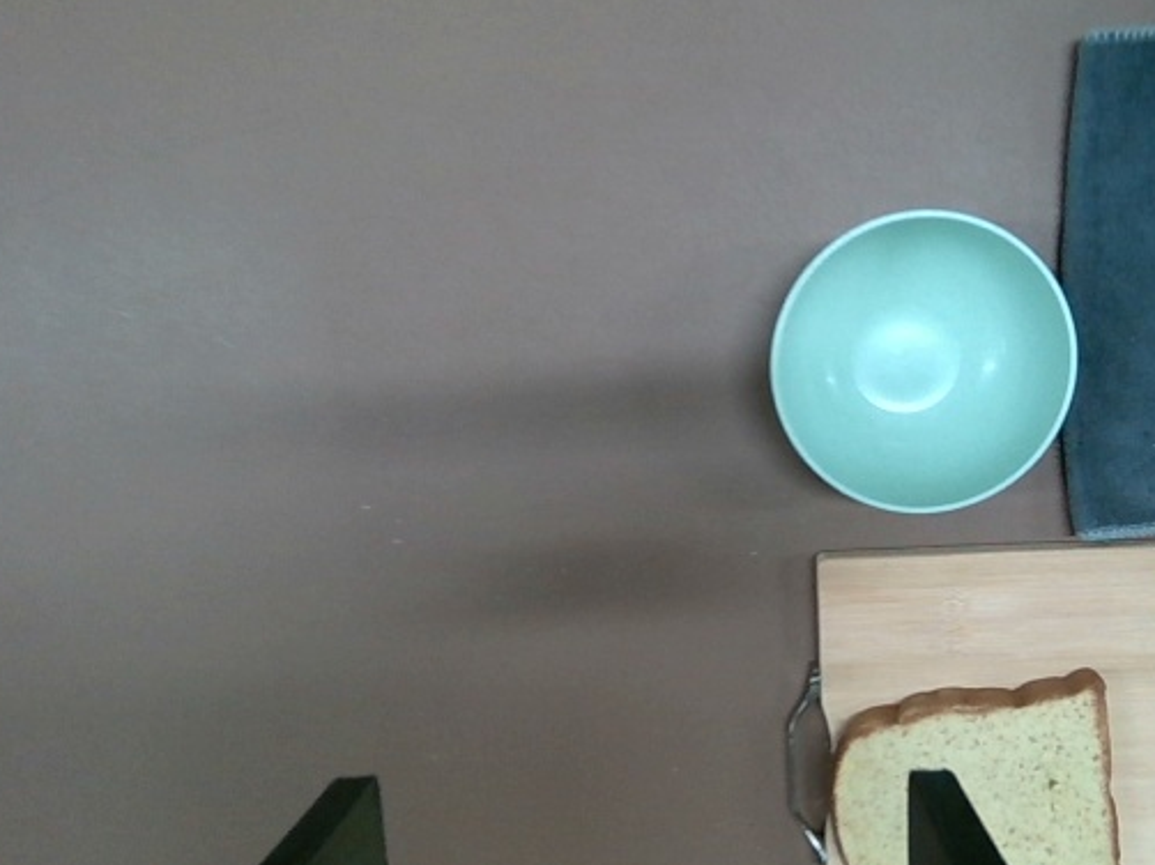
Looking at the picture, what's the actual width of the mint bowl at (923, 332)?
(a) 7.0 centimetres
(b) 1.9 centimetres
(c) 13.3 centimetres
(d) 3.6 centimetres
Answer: c
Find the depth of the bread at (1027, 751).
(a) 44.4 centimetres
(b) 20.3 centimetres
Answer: a
